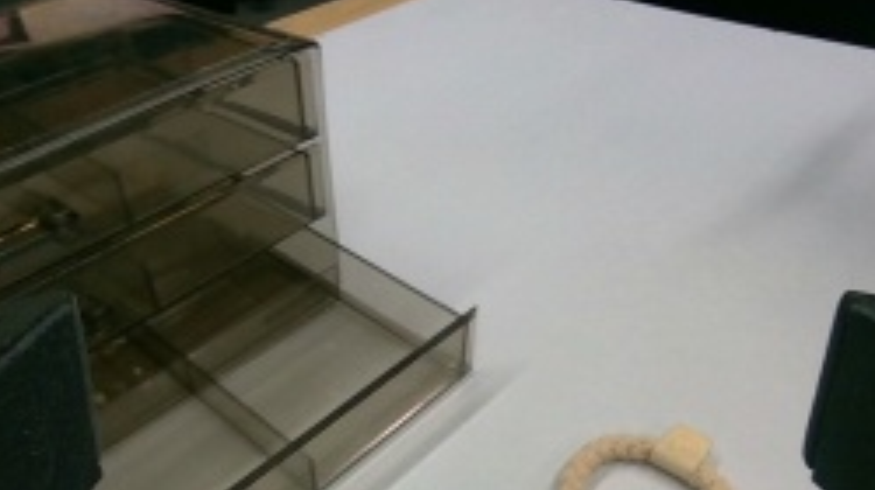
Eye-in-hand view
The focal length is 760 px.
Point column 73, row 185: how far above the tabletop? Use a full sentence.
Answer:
Point column 73, row 185 is 95 mm above the tabletop.
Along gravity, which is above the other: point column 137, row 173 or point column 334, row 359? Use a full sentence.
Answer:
Of point column 137, row 173 and point column 334, row 359, point column 137, row 173 is higher.
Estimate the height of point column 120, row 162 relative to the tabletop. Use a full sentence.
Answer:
Point column 120, row 162 is 96 mm above the tabletop.
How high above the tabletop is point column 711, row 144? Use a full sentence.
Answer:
Point column 711, row 144 is 0 mm above the tabletop.
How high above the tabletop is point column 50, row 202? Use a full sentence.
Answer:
Relative to the tabletop, the height of point column 50, row 202 is 93 mm.
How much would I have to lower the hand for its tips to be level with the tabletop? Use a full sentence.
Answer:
To bring its tips level with the tabletop, the hand must descend 120 mm.
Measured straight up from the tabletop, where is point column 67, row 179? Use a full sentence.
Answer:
Relative to the tabletop, the height of point column 67, row 179 is 97 mm.
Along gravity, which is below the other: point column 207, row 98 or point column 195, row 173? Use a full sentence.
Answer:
The one that's lower is point column 195, row 173.
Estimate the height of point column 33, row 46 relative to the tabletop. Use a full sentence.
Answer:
Point column 33, row 46 is 101 mm above the tabletop.
